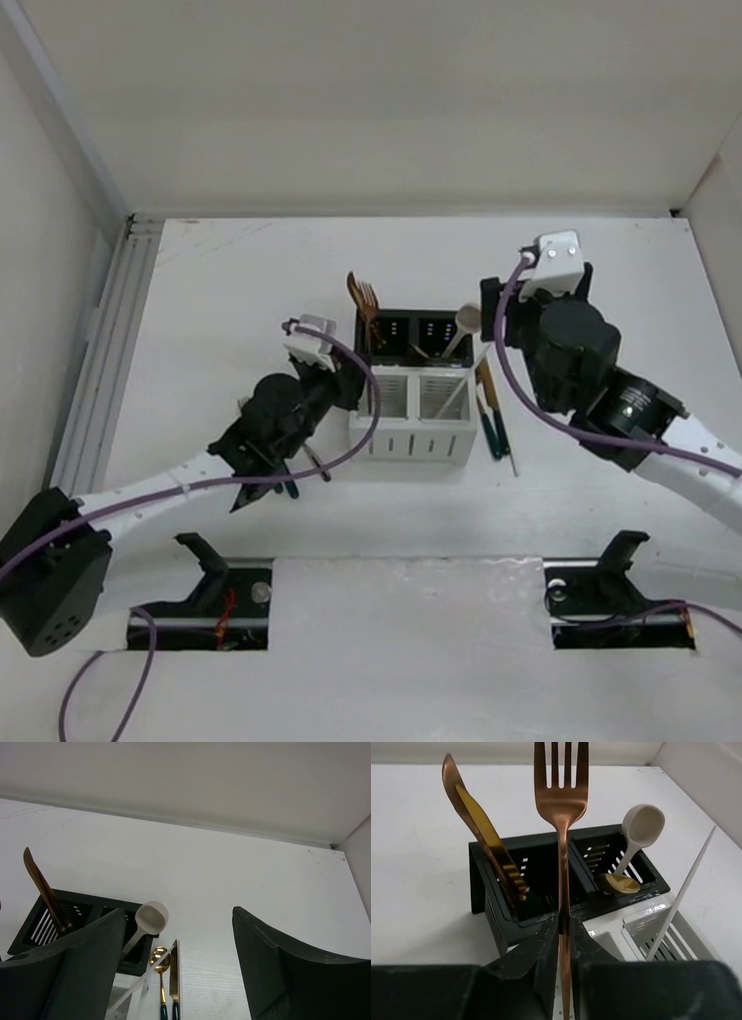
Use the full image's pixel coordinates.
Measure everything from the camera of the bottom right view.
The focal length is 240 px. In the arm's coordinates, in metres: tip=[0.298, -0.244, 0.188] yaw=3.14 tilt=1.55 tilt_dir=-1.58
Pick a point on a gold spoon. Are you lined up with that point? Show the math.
Gold spoon: at (619, 883)
Spot straight below the gripper: (562, 921)
Error right in the image ≈ 0.056 m
Error up in the image ≈ 0.061 m
Image right, in the arm's axes = (cos(yaw), sin(yaw)) = (cos(3.14), sin(3.14)) = (-1.000, 0.002)
Image up, in the arm's axes = (-sin(yaw), cos(yaw)) = (-0.002, -1.000)
Move = error right × image right + error up × image up = 0.056 × (-1.000, 0.002) + 0.061 × (-0.002, -1.000) = (-0.056, -0.061) m
New position = tip + move = (0.298, -0.244) + (-0.056, -0.061) = (0.242, -0.305) m
Distance to move = √((-0.056)² + (-0.061)²) = 0.083 m
Lined up (within 0.02 m)? 0.083 ≥ 0.02, so no
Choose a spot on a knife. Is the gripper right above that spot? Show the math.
Knife: at (480, 823)
Spot straight below the gripper: (562, 921)
Error right in the image ≈ -0.067 m
Error up in the image ≈ 0.086 m
Image right, in the arm's axes = (cos(yaw), sin(yaw)) = (cos(3.14), sin(3.14)) = (-1.000, 0.002)
Image up, in the arm's axes = (-sin(yaw), cos(yaw)) = (-0.002, -1.000)
Move = error right × image right + error up × image up = -0.067 × (-1.000, 0.002) + 0.086 × (-0.002, -1.000) = (0.067, -0.086) m
New position = tip + move = (0.298, -0.244) + (0.067, -0.086) = (0.365, -0.330) m
Distance to move = √(0.067² + (-0.086)²) = 0.109 m
Lined up (within 0.02 m)? 0.109 ≥ 0.02, so no
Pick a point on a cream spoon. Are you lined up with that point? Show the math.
Cream spoon: at (643, 826)
Spot straight below the gripper: (562, 921)
Error right in the image ≈ 0.094 m
Error up in the image ≈ 0.147 m
Image right, in the arm's axes = (cos(yaw), sin(yaw)) = (cos(3.14), sin(3.14)) = (-1.000, 0.002)
Image up, in the arm's axes = (-sin(yaw), cos(yaw)) = (-0.002, -1.000)
Move = error right × image right + error up × image up = 0.094 × (-1.000, 0.002) + 0.147 × (-0.002, -1.000) = (-0.094, -0.147) m
New position = tip + move = (0.298, -0.244) + (-0.094, -0.147) = (0.204, -0.391) m
Distance to move = √((-0.094)² + (-0.147)²) = 0.174 m
Lined up (within 0.02 m)? 0.174 ≥ 0.02, so no
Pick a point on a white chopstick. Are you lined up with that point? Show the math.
White chopstick: at (682, 892)
Spot straight below the gripper: (562, 921)
Error right in the image ≈ 0.137 m
Error up in the image ≈ 0.078 m
Image right, in the arm's axes = (cos(yaw), sin(yaw)) = (cos(3.14), sin(3.14)) = (-1.000, 0.002)
Image up, in the arm's axes = (-sin(yaw), cos(yaw)) = (-0.002, -1.000)
Move = error right × image right + error up × image up = 0.137 × (-1.000, 0.002) + 0.078 × (-0.002, -1.000) = (-0.137, -0.078) m
New position = tip + move = (0.298, -0.244) + (-0.137, -0.078) = (0.161, -0.322) m
Distance to move = √((-0.137)² + (-0.078)²) = 0.158 m
Lined up (within 0.02 m)? 0.158 ≥ 0.02, so no
